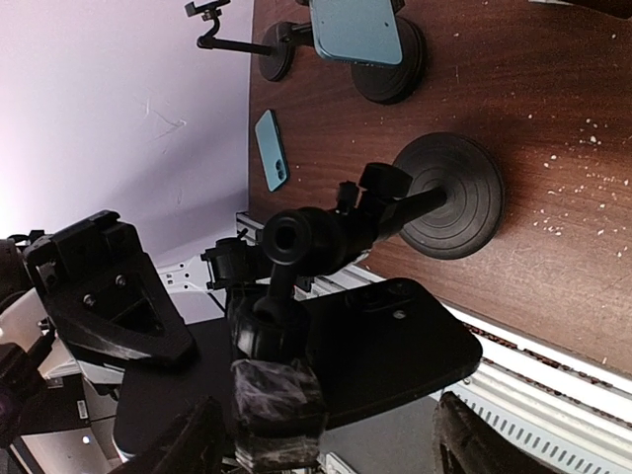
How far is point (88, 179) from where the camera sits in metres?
0.566

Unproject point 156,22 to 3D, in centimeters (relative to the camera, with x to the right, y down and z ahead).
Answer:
(-34.6, -44.7, 55.0)

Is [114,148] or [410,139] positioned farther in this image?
[114,148]

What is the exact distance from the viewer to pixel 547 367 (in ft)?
0.828

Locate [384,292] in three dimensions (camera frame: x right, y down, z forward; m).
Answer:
(0.030, 0.027, 0.154)

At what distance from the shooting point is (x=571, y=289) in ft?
0.764

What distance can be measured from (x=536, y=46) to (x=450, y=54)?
95 millimetres

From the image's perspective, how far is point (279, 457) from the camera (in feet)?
0.282

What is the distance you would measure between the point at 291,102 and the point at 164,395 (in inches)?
20.34

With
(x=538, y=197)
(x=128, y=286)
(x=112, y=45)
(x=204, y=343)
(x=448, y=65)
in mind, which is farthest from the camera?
(x=112, y=45)

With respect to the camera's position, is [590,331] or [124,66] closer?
[590,331]

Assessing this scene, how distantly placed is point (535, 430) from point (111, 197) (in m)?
0.798

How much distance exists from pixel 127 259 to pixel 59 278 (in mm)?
43

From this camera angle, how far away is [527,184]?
25.7cm

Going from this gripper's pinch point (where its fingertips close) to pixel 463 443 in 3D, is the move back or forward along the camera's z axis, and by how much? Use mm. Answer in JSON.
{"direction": "back", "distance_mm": 26}

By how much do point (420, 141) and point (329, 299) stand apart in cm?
18.7

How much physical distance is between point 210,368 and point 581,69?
329mm

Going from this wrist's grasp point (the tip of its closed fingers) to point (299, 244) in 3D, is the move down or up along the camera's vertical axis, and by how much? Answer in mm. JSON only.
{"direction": "up", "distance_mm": 51}

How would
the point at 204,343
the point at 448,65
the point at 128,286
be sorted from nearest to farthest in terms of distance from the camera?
the point at 204,343 → the point at 128,286 → the point at 448,65

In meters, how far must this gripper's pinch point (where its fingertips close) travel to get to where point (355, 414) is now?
0.012

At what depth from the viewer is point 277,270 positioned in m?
0.110

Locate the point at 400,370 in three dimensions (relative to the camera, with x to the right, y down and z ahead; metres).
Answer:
(0.028, 0.049, 0.111)

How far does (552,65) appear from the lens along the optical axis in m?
0.215

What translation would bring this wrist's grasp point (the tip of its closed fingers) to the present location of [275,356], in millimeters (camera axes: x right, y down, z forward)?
(-16, -16, 9)

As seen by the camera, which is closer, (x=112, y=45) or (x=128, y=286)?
(x=128, y=286)

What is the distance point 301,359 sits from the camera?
106mm

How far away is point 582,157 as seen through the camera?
0.695 feet
